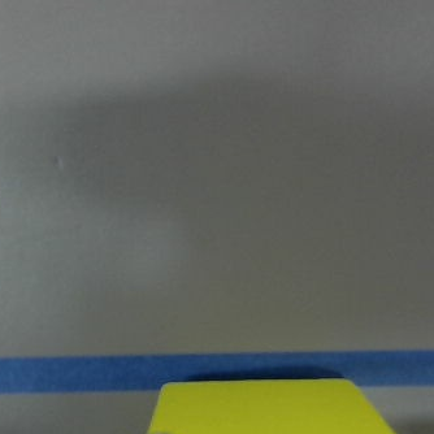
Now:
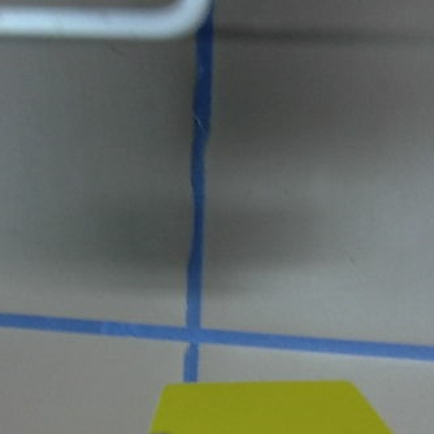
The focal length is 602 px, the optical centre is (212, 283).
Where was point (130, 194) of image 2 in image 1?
out of view
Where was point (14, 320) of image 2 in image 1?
out of view
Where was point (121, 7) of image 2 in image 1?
out of view
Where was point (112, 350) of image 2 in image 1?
out of view
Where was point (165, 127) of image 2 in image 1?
out of view
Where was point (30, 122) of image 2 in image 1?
out of view
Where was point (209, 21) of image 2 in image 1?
out of view
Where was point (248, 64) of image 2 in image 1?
out of view
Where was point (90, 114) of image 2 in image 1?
out of view
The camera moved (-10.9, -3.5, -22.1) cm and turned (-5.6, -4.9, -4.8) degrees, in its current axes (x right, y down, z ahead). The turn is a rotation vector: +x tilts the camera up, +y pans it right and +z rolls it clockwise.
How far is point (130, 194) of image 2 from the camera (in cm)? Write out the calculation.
Same point in image 1: out of view, so can't triangulate
Depth: about 38.0 cm
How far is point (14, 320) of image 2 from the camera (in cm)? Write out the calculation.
Same point in image 1: out of view, so can't triangulate
Depth: about 40.7 cm
